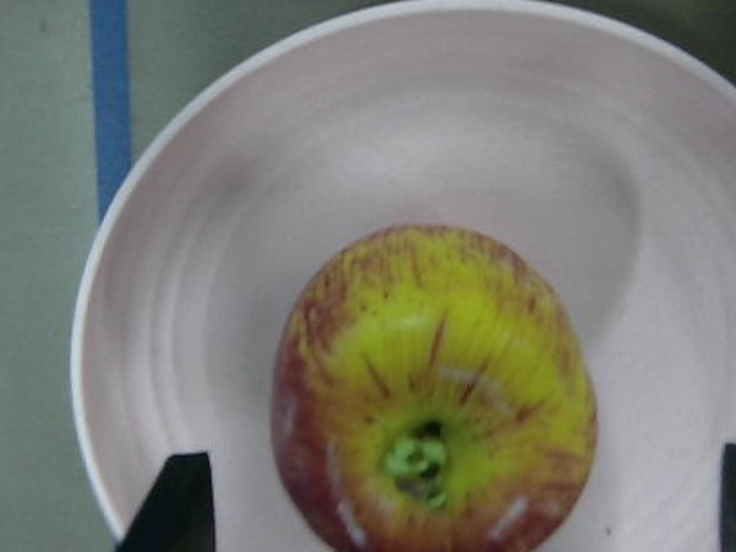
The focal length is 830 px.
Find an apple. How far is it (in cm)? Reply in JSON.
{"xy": [436, 409], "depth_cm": 15.9}
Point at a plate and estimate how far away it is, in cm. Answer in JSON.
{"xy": [539, 124], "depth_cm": 21.1}
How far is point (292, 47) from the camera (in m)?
0.191
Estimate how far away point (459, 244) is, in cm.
18.1
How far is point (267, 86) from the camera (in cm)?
19.8
